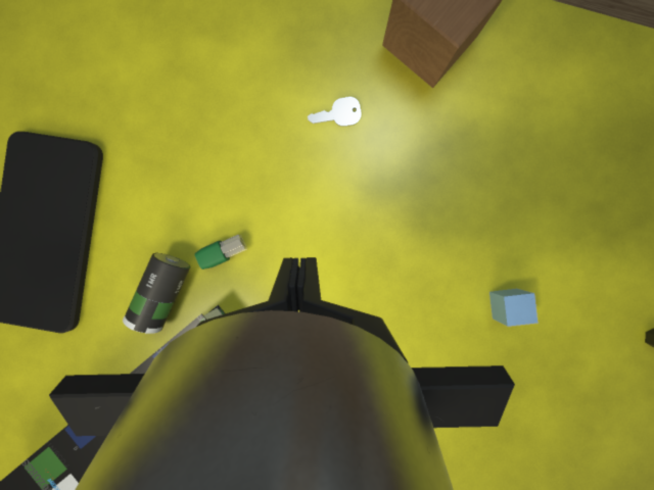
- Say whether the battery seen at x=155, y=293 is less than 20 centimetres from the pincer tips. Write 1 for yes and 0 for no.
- 1
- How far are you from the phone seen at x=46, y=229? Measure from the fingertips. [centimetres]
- 22.0 centimetres.
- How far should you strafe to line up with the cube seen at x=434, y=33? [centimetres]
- Right: 7.4 centimetres.
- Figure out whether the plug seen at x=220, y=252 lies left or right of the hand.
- Left.
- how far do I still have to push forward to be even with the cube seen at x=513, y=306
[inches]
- 2.2 inches.
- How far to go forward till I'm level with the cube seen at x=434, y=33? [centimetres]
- 11.1 centimetres.
